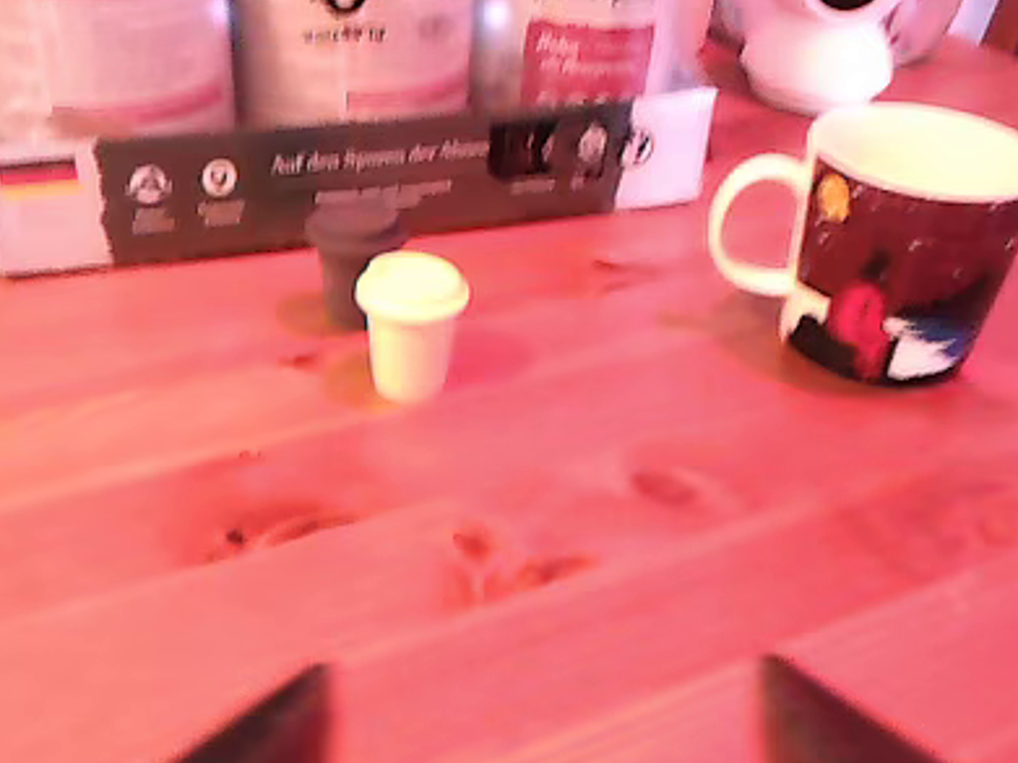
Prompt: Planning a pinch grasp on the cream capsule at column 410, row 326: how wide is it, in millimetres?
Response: about 29 millimetres

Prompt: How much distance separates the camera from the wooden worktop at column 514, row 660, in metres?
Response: about 0.307 metres

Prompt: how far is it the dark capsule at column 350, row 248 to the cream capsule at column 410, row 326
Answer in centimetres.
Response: about 5.0 centimetres

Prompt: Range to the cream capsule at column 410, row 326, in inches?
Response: about 14.8 inches

